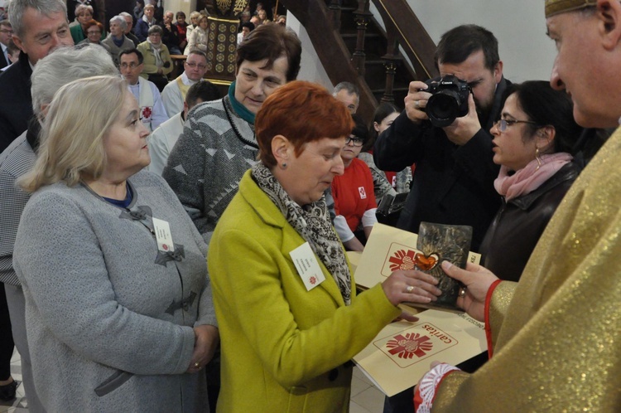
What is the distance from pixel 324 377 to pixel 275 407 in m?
0.16

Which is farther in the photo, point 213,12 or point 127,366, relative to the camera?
point 213,12

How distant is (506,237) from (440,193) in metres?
0.48

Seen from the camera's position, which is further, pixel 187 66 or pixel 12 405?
pixel 187 66

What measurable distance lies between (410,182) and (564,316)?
12.2ft

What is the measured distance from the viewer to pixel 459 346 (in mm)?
1705

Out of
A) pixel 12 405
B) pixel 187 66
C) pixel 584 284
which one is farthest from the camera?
pixel 187 66

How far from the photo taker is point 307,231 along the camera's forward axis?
1682 mm

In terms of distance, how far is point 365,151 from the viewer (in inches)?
168

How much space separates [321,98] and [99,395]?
40.5 inches

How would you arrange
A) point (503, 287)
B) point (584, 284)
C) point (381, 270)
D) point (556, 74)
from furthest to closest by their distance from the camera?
point (381, 270) > point (503, 287) > point (556, 74) > point (584, 284)

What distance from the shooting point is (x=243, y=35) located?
39.8 ft

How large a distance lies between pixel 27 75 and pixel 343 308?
2.03 metres

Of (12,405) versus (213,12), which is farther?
(213,12)

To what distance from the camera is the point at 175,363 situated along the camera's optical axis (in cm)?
177

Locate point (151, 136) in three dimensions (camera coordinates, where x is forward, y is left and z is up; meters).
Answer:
(3.62, 0.94, 0.41)

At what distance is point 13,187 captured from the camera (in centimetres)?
210

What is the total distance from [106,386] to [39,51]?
70.7 inches

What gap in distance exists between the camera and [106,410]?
67.3 inches

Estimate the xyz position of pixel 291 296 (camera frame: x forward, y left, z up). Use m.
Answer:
(1.58, 0.05, -0.23)

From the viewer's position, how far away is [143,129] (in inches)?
74.5

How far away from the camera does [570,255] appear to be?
0.84 m

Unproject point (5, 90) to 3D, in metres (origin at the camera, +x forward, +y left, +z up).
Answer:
(2.71, 1.35, 0.51)
